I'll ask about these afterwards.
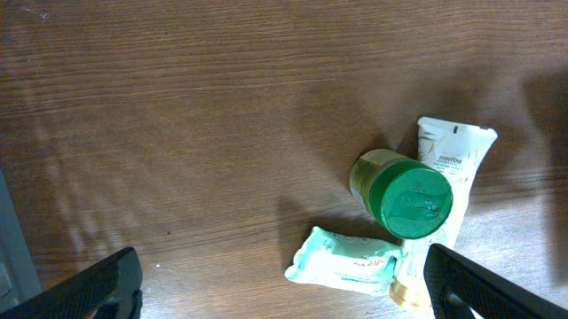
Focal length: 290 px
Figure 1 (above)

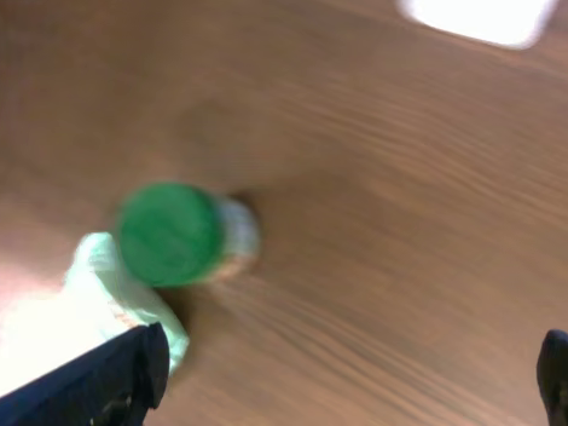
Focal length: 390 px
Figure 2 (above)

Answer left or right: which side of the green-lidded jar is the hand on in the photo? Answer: right
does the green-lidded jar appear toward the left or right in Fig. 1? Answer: right
